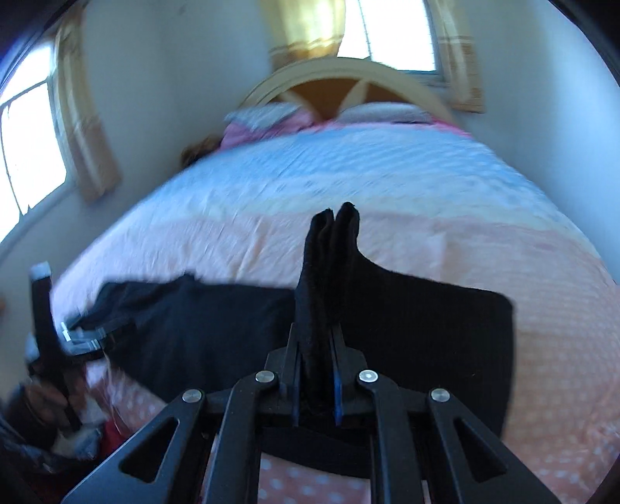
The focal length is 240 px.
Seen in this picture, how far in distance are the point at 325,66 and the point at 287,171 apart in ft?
4.219

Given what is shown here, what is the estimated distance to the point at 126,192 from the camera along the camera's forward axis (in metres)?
1.324

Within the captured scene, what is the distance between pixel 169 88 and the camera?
145.9 cm

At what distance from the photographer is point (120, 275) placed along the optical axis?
0.409 m

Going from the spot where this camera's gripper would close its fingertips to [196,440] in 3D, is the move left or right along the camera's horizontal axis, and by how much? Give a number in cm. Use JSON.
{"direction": "left", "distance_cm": 3.4}

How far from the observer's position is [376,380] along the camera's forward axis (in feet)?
0.233

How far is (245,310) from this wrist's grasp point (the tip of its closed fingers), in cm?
13.5

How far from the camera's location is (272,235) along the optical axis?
38.8cm

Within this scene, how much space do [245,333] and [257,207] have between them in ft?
1.120

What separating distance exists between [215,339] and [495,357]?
25.6 centimetres

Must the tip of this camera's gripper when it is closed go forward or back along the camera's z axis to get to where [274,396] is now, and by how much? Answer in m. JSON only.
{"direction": "back", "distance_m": 0.060}

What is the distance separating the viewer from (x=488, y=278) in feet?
0.759

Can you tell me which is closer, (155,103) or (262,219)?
(262,219)

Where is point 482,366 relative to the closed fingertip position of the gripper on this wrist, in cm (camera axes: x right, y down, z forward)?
(12.4, 3.6, 0.2)

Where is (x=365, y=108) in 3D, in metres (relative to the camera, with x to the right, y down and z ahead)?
(0.333, -1.001, 1.238)

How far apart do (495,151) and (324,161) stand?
5.330ft

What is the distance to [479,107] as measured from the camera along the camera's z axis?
1.063 m

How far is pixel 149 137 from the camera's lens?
141.6cm

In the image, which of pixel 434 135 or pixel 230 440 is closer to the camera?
pixel 230 440

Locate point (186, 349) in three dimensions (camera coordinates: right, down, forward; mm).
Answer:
(-136, 88, 221)

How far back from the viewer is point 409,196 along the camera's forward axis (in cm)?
43.2

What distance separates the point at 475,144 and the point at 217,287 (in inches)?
43.13

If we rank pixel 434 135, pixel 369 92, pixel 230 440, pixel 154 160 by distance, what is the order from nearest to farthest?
pixel 230 440 → pixel 434 135 → pixel 369 92 → pixel 154 160

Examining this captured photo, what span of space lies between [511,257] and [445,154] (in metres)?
0.542

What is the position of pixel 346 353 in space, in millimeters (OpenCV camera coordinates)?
(13, 33, 88)

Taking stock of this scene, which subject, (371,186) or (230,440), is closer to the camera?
(230,440)

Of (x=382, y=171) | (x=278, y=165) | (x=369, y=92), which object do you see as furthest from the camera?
(x=369, y=92)
